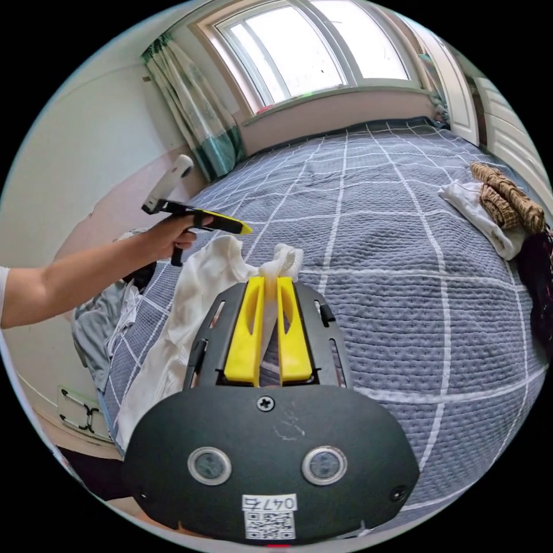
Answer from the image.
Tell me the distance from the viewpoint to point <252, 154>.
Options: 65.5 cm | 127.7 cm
127.7 cm
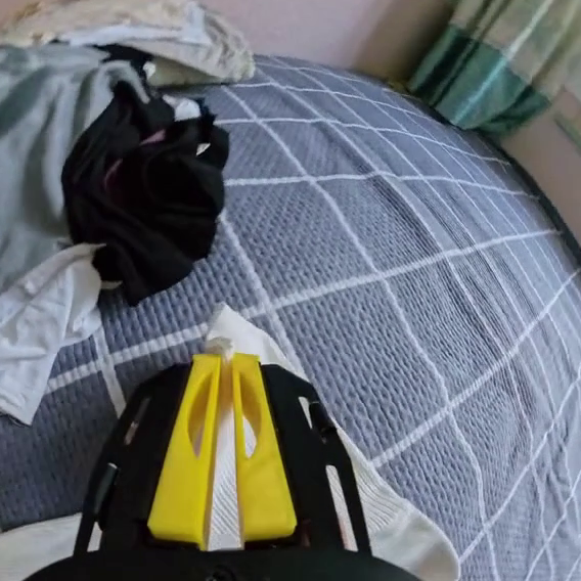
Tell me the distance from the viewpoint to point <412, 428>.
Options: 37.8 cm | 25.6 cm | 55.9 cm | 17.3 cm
25.6 cm
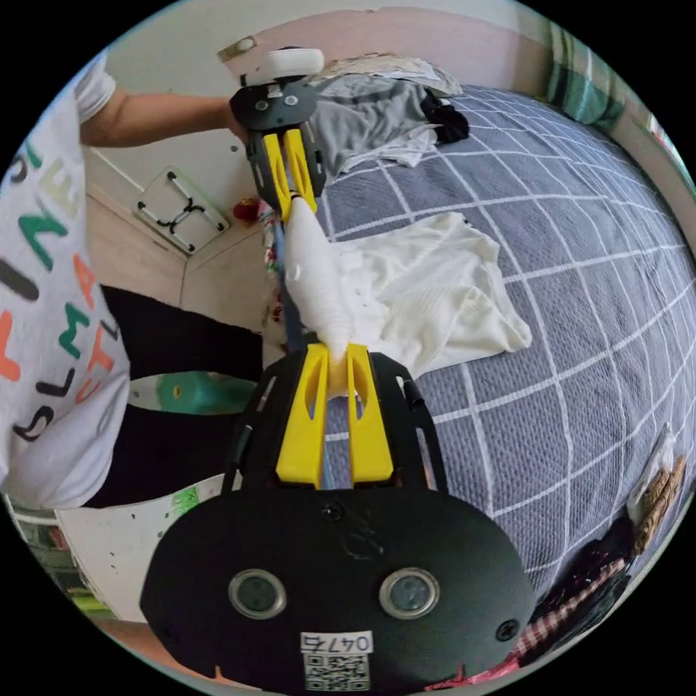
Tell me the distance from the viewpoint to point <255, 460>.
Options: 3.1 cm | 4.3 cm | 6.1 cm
6.1 cm
